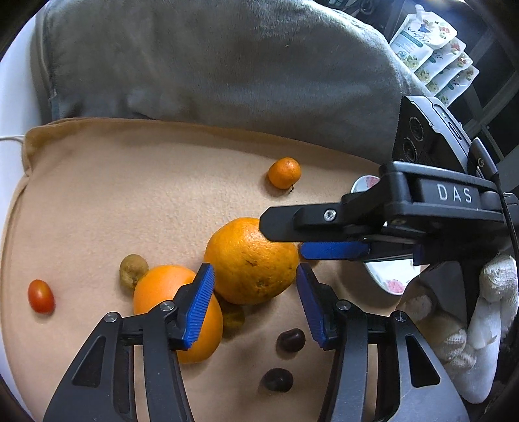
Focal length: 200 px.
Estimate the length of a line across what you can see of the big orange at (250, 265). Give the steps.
Real size ≈ 6.5 cm
Edge pixels: (210, 238), (285, 289)
Size in pixels = √((285 - 210)² + (289 - 238)²) = 91 px
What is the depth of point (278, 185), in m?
0.21
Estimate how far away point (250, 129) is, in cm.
21.8
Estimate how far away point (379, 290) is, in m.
0.21
